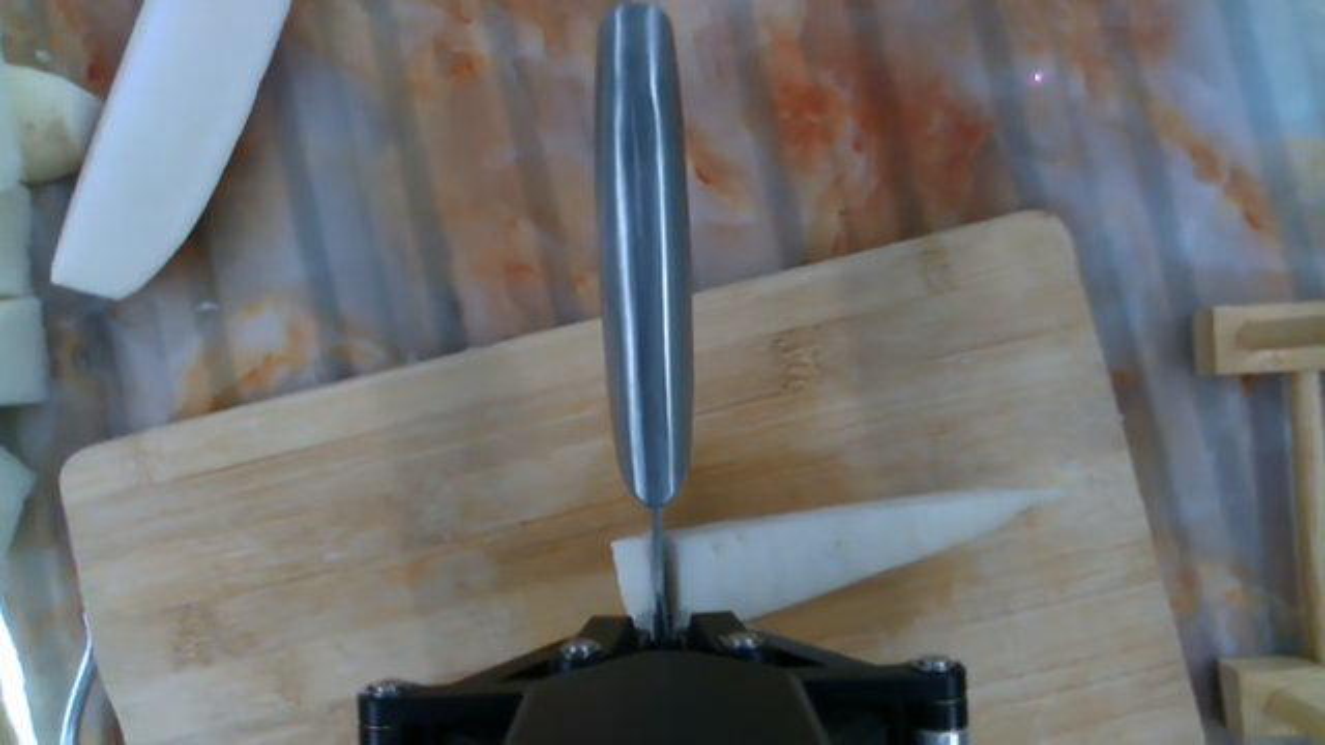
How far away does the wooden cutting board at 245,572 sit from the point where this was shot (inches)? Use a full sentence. As far as I can tell, the wooden cutting board at 245,572 is 12.0 inches from the camera.
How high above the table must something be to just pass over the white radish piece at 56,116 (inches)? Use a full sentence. Measured up from the table, the highest point of the white radish piece at 56,116 is at 1.2 inches.
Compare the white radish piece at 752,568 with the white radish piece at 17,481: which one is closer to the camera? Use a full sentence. Of the white radish piece at 752,568 and the white radish piece at 17,481, the one in front from the camera's view is the white radish piece at 752,568.
